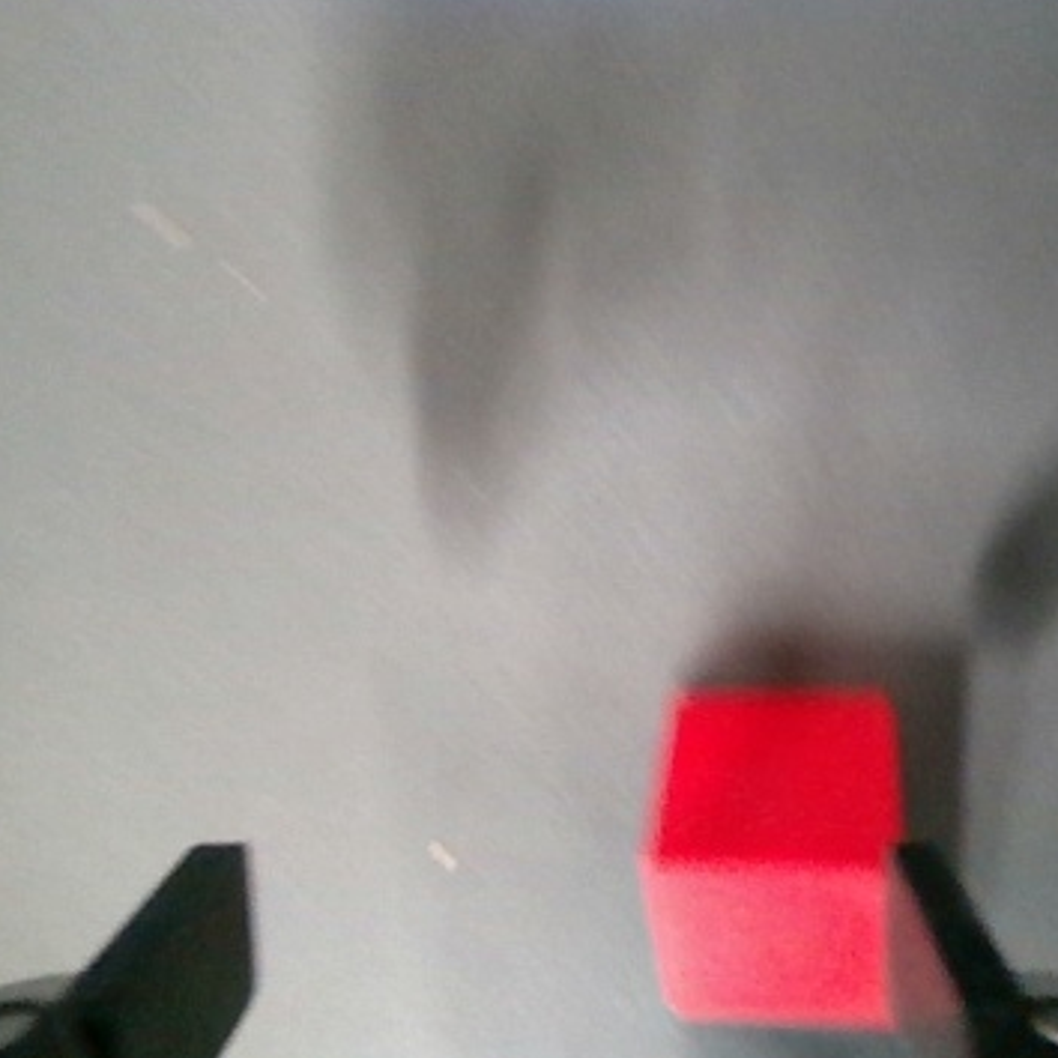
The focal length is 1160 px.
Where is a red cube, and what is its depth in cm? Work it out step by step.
Location: (781, 802)
Opposite edges: (772, 691), (772, 1023)
Size in the image = 1023 − 691 = 332 px
Real size ≈ 4.7 cm
Distance from the camera = focal length × real size ÷ size in the image = 1160 × 4.7 ÷ 332 = 16.4 cm
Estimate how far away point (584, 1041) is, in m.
0.235
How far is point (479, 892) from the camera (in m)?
0.216
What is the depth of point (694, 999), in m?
0.168
